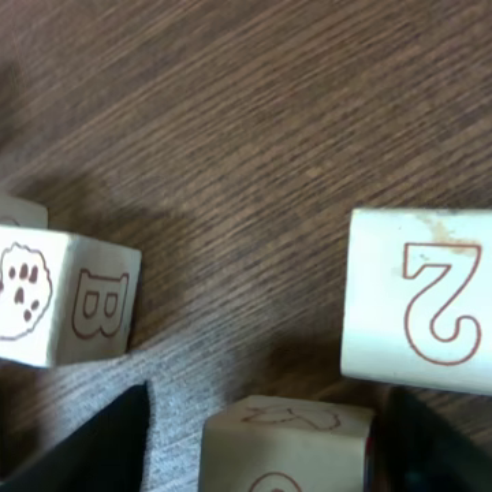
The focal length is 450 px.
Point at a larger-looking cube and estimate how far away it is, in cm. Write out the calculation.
Position in the image: (442, 265)
Endpoints: (438, 387), (441, 211)
Size in the image = sqrt((441 - 438)^2 + (387 - 211)^2) = 176 px
True size ≈ 3.0 cm
Depth = focal length * true size / size in the image = 450 * 3.0 / 176 = 7.7 cm
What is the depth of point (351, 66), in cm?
12.0
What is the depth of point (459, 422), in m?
0.10
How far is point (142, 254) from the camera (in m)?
0.13
